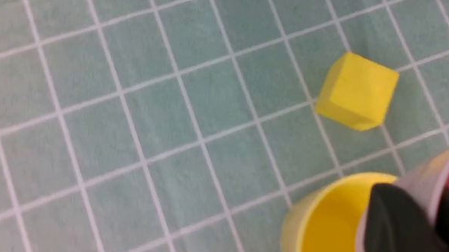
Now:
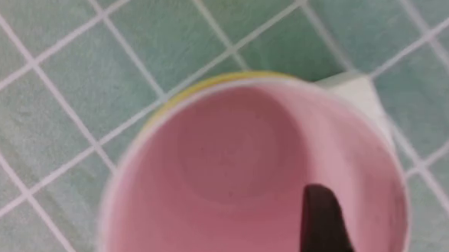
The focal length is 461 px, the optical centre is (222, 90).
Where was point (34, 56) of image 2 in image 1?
[204, 136]
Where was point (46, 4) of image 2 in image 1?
[222, 104]
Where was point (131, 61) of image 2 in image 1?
[268, 157]
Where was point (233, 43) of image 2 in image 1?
[340, 164]
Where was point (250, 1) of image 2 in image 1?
[358, 139]
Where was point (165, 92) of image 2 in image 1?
[286, 186]
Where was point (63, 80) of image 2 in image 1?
[218, 158]
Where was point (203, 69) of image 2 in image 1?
[316, 177]
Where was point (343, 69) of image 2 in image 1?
hidden
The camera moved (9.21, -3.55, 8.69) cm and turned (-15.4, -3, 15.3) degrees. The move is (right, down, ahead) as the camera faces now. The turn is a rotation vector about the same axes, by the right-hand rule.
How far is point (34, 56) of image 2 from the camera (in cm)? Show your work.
In image 1: (204, 136)
Lens distortion: small
With the camera's turn undone = (204, 136) rotated by (15.4, 3, -15.3) degrees = (224, 13)
Shift in x = 224 - 34 = 190 px
Pixels from centre = 224 - 222 = 2 px
Depth = (focal length * move right - pixels from centre * move ahead) / shift = (461 * 9.21 - 2 * 8.69) / 190 = (4245.81 - 17.38) / 190 = 4228.43 / 190 = 22.3 cm
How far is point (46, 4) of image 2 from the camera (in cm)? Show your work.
In image 1: (222, 104)
Lens distortion: small
With the camera's turn undone = (222, 104) rotated by (15.4, 3, -15.3) degrees = (233, -24)
Shift in x = 233 - 46 = 187 px
Pixels from centre = 233 - 222 = 11 px
Depth = (focal length * move right - pixels from centre * move ahead) / shift = (461 * 9.21 - 11 * 8.69) / 187 = (4245.81 - 95.59) / 187 = 4150.22 / 187 = 22.2 cm
